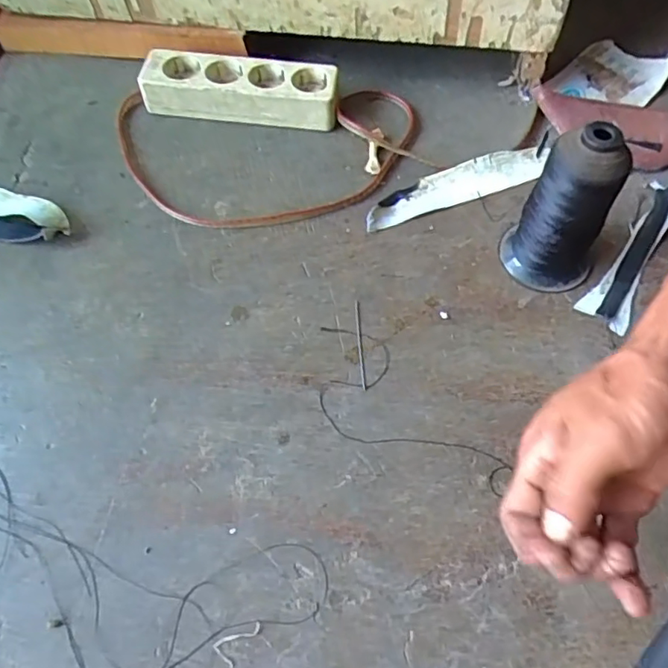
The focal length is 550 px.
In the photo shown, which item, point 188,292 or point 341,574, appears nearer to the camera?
point 341,574

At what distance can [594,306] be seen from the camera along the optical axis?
47.3 centimetres

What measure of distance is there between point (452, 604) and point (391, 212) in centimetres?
33.3

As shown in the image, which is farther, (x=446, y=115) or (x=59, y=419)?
(x=446, y=115)

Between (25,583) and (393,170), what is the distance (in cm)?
45.6

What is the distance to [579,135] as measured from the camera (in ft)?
1.30

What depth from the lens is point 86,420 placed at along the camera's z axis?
425 mm

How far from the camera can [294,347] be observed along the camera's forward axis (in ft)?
1.49

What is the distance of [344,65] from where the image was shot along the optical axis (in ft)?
1.93

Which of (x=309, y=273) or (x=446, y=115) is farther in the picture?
(x=446, y=115)

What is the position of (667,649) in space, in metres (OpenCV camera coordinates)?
(0.199, 0.189, 0.328)

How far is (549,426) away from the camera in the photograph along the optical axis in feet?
0.95

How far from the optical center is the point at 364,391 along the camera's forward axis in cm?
43.7

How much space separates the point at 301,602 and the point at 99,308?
0.29 m

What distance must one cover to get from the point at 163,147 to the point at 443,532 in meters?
0.45

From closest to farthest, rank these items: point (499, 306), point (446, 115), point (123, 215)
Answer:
point (499, 306) < point (123, 215) < point (446, 115)

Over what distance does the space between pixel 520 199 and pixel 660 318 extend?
0.27 m

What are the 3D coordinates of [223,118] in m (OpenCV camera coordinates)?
(-0.114, -0.222, 0.574)

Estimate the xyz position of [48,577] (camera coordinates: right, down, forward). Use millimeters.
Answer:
(-191, 163, 372)

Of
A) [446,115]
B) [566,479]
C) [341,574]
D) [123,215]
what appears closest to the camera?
[566,479]

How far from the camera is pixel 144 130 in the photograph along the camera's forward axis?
1.883ft

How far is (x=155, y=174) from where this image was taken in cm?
54.3

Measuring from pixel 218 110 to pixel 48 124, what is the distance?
0.17 meters
